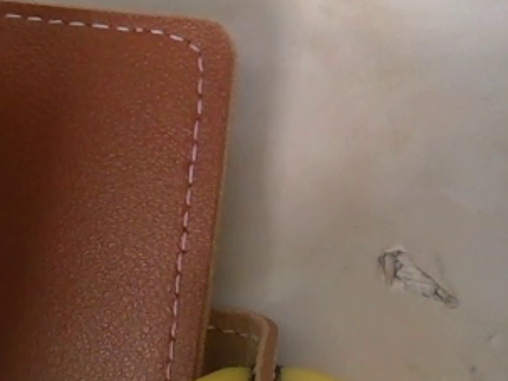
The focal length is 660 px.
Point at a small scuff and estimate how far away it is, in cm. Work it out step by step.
Position in the image: (403, 274)
Edges: (381, 255), (446, 306)
Span in pixels = √((446 − 381)² + (306 − 255)²) = 83 px
Physical span ≈ 1.1 cm
Depth = focal length × physical span ÷ span in pixels = 660 × 1.1 ÷ 83 = 8.7 cm
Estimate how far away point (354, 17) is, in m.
0.09
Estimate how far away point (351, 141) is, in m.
0.09
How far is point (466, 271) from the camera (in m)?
0.09
